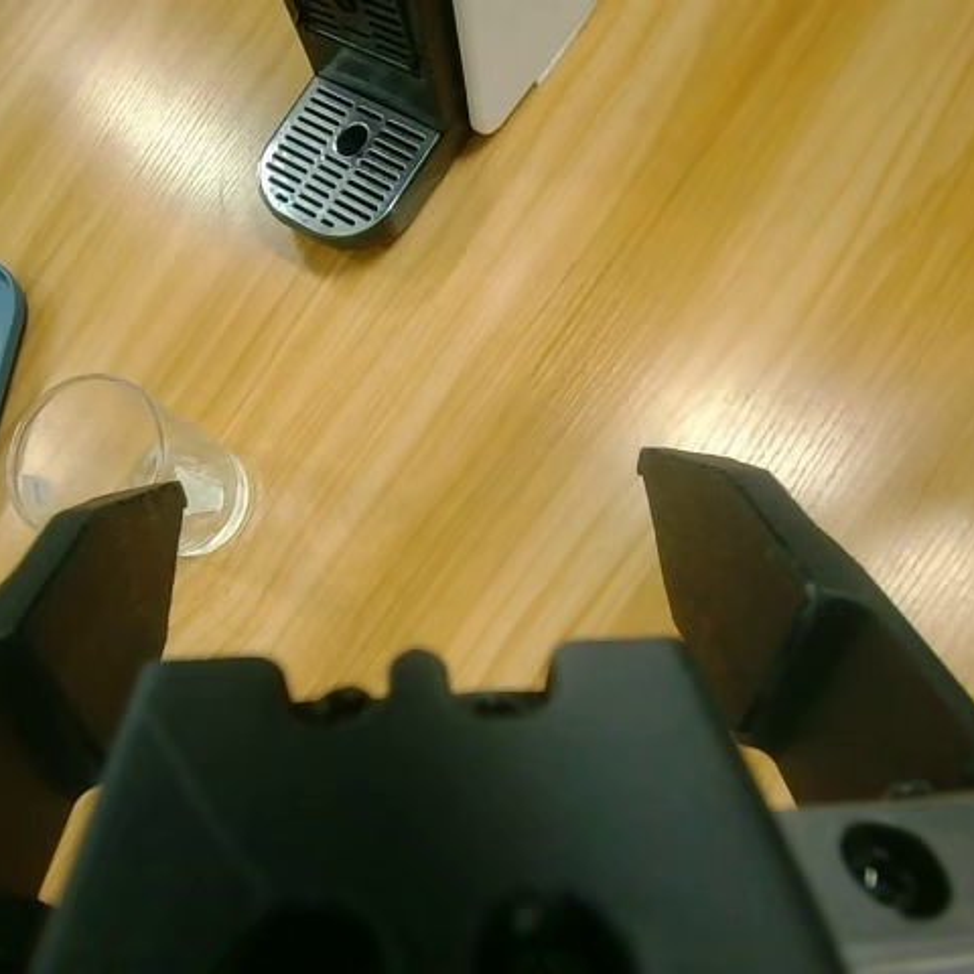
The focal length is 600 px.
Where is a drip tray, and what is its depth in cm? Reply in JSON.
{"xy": [341, 161], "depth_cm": 31.0}
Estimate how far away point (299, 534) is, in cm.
31.2
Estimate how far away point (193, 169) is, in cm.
35.9
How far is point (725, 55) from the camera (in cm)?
30.4
